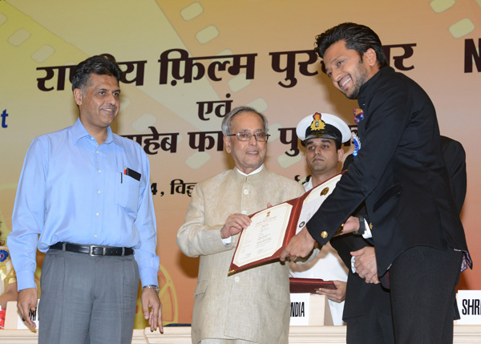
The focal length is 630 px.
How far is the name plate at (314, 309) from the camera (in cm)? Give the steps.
Opposite edges: (290, 309), (330, 309)
True size ≈ 21.4 cm
Apparent size = 330 - 290 = 40 px
Depth = focal length · true size / apparent size = 630 · 21.4 / 40 = 337.1 cm
